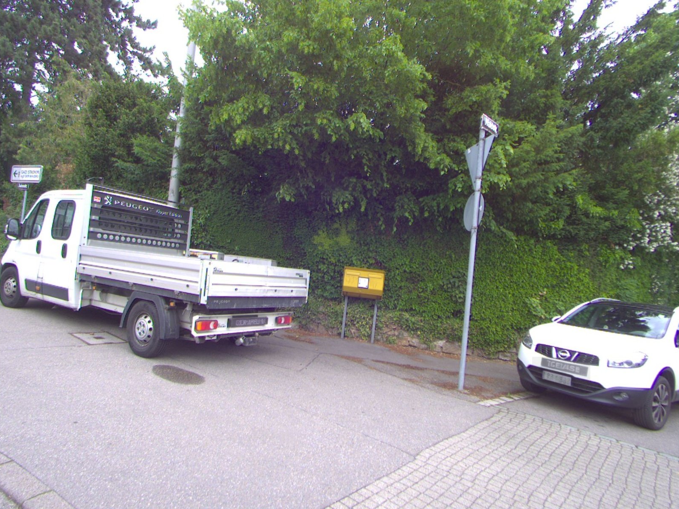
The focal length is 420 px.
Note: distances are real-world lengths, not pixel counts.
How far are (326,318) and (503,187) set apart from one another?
4.35 m

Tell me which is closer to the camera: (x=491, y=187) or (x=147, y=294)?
(x=147, y=294)

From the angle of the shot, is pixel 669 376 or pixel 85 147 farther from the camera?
pixel 85 147

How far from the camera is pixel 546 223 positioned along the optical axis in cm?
887

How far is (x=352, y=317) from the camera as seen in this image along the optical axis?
9078 millimetres

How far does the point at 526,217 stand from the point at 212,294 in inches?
258

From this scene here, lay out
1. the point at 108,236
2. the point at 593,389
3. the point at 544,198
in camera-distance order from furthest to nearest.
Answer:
the point at 544,198
the point at 108,236
the point at 593,389

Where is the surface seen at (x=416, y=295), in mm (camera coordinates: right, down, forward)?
(1630, 834, 8969)

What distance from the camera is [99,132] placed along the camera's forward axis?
33.3ft

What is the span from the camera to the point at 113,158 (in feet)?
33.7

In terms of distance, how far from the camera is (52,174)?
1297 centimetres

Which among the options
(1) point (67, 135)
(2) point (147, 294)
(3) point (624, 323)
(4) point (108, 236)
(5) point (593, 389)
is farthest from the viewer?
(1) point (67, 135)

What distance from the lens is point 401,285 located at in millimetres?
8956

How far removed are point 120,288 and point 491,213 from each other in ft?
21.6

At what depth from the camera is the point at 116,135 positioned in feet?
33.9

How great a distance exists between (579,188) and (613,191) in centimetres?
113

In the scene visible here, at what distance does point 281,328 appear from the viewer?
20.8ft

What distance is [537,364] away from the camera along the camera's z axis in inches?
238

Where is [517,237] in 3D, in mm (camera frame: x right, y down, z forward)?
(3362, -298, 8114)

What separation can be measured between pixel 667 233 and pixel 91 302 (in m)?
12.1

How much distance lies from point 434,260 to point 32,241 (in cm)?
760

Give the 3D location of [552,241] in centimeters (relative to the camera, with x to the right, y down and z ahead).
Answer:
(459, -26, 926)
